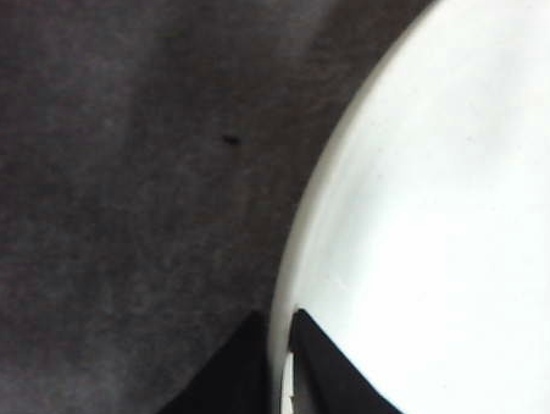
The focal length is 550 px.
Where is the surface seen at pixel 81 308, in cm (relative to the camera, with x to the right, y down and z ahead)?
(-4.1, 2.1, 11.8)

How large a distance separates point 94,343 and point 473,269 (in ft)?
0.32

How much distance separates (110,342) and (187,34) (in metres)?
0.07

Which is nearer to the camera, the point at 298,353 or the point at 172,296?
the point at 298,353

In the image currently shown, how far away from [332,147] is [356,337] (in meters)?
0.05

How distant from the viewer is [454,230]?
144 mm

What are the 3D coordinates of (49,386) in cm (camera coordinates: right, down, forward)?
(-4.8, 3.8, 12.0)

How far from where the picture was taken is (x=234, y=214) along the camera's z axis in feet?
0.41

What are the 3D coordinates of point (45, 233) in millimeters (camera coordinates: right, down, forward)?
(-46, 5, 112)

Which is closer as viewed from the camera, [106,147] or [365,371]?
[106,147]

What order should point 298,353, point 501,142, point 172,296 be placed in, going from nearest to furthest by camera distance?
point 298,353 → point 172,296 → point 501,142

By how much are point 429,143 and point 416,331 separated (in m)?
0.05

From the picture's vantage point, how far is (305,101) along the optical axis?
126 millimetres

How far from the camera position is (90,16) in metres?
0.11

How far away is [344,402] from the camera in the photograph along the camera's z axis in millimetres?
84

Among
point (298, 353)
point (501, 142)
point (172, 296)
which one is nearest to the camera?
point (298, 353)

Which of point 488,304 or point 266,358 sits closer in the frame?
point 266,358

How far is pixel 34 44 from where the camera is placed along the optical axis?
104 mm

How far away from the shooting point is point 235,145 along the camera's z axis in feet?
0.40

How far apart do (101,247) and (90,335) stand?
0.065ft

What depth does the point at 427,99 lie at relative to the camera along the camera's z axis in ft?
0.44

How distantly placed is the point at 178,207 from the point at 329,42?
50 mm

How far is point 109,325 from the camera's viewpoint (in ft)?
0.40
